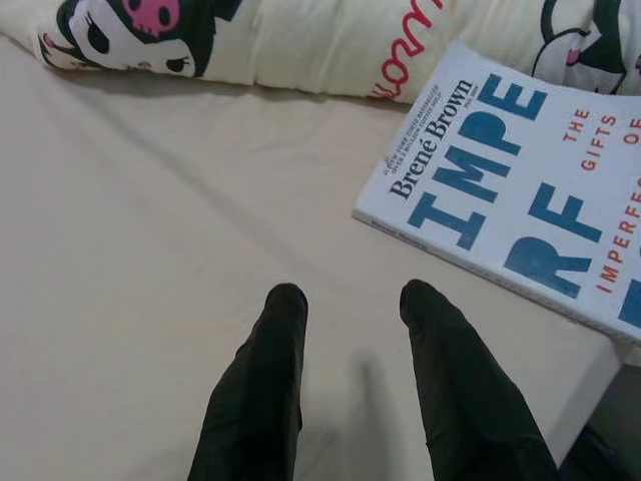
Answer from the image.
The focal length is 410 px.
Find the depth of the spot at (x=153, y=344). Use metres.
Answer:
about 0.217 m
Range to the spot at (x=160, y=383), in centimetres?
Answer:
about 20.4 cm
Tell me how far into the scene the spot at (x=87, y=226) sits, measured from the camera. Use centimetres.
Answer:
about 26.6 cm
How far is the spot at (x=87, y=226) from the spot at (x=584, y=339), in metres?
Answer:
about 0.301 m
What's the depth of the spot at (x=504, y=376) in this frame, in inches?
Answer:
about 2.8 in
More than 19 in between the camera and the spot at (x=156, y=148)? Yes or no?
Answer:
no
